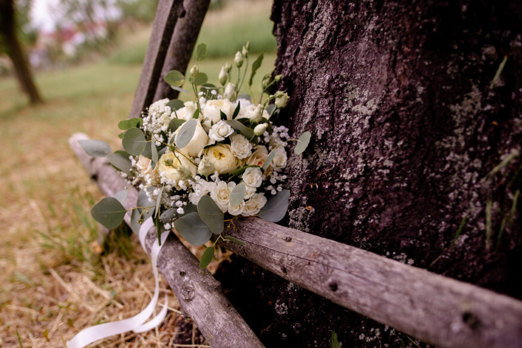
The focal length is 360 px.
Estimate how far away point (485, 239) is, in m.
0.394
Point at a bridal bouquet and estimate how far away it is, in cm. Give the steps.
Position in the image: (203, 155)
Endpoints: (101, 223), (288, 97)
Span in pixels = √((288 - 101)² + (223 - 97)²) = 225 px
Real span ≈ 32.5 cm
Distance = focal length · real span / span in pixels = 360 · 32.5 / 225 = 52.0 cm
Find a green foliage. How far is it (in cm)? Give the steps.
Position in the image: (211, 214)
Endpoints: (202, 197), (220, 233)
Span in pixels = √((220 - 202)² + (233 - 197)²) = 40 px
Real span ≈ 5.4 cm
Distance = focal length · real span / span in pixels = 360 · 5.4 / 40 = 48.6 cm
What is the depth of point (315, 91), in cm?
48.7
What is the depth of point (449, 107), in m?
0.395
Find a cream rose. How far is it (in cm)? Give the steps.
Position in the image: (175, 166)
Endpoints: (156, 164), (195, 170)
Span in pixels = √((195 - 156)² + (170 - 164)²) = 39 px
Real span ≈ 5.5 cm
Distance = focal length · real span / span in pixels = 360 · 5.5 / 39 = 50.8 cm
